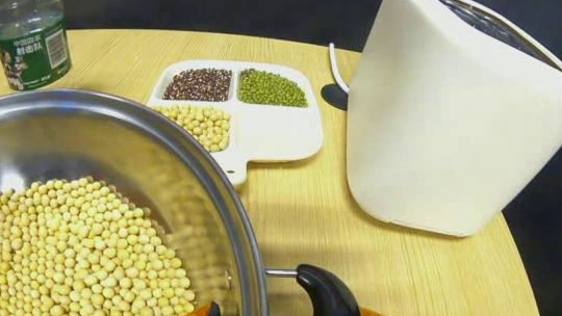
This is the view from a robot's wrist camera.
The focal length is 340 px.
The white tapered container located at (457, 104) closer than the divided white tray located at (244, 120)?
Yes.
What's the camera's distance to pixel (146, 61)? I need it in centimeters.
37.6 centimeters.
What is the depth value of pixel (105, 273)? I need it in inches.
6.4 inches.
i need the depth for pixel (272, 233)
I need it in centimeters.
21.1 centimeters.
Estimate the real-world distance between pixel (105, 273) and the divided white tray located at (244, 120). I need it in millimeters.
178 millimeters.
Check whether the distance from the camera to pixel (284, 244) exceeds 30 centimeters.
No.
